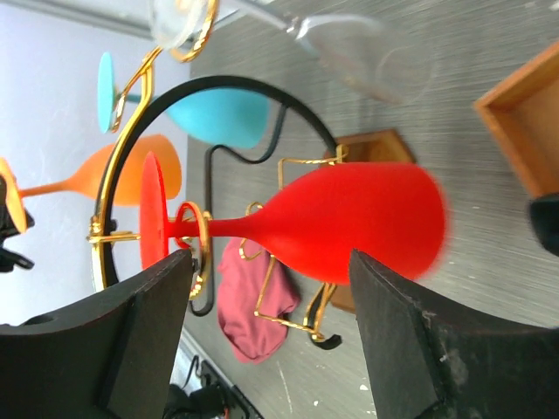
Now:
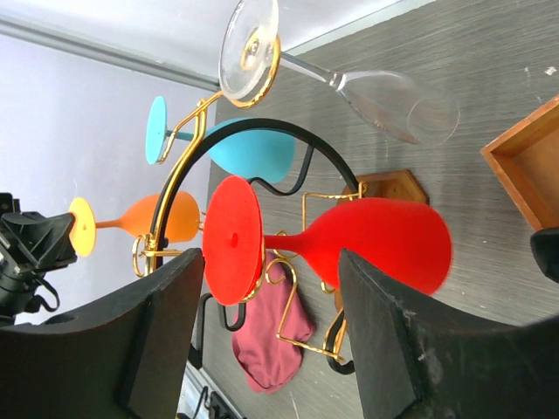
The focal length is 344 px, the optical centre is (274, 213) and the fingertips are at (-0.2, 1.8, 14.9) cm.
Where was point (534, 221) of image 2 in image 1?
[532, 184]
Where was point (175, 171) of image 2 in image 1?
[118, 142]
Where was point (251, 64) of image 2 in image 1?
[186, 4]
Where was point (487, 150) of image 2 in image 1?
[481, 104]
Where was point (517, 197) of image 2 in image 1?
[514, 157]
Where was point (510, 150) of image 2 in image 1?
[507, 103]
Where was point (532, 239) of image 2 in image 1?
[529, 206]
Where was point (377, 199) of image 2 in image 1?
[360, 164]
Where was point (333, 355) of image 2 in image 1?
[313, 332]
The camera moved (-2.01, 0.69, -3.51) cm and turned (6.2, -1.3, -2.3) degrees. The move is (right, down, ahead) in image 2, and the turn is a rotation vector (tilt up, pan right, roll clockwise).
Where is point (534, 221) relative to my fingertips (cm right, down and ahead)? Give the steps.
In image 1: (532, 184)
Lens distortion: small
Corrected for the turn = (532, 184) rotated by (-6.2, 1.3, 2.3) degrees = (544, 232)
Parallax in y = 232 − 221 = 11 px
Pixels from centre = 232 − 213 = 19 px
Depth = (focal length × move down − pixels from centre × move ahead) / parallax = (344 × 0.69 − 19 × (-3.51)) / 11 = (237.36 − (-66.69)) / 11 = 304.05 / 11 = 27.6 cm
Right of the camera ≈ 21.1 cm
Down from the camera ≈ 0.6 cm
Offset = (right, down, depth) − fingertips = (21.1, 0.6, 27.6) − (-0.2, 1.8, 14.9) = (21.3, -1.2, 12.7) cm
Would the fingertips close on that exact spot? no
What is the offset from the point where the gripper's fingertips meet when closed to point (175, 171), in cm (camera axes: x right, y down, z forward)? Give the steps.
In image 1: (118, 142)
Lens distortion: small
Corrected for the turn = (118, 142) rotated by (-6.2, 1.3, 2.3) degrees = (132, 175)
Parallax in x = 132 − 175 = -43 px
Pixels from centre = 132 − 274 = -142 px
Depth = (focal length × move right − pixels from centre × move ahead) / parallax = (344 × (-2.01) − (-142) × (-3.51)) / (-43) = (-691.44 − 498.42) / (-43) = -1189.86 / (-43) = 27.7 cm
Right of the camera = (x − centre x) × depth / focal length = (175 − 274) × 27.7 / 344 = -8.0 cm
Down from the camera = (y − centre y) × depth / focal length = (171 − 213) × 27.7 / 344 = -3.4 cm
Offset = (right, down, depth) − fingertips = (-8.0, -3.4, 27.7) − (-0.2, 1.8, 14.9) = (-7.8, -5.2, 12.8) cm
Would the fingertips close on that exact spot? no
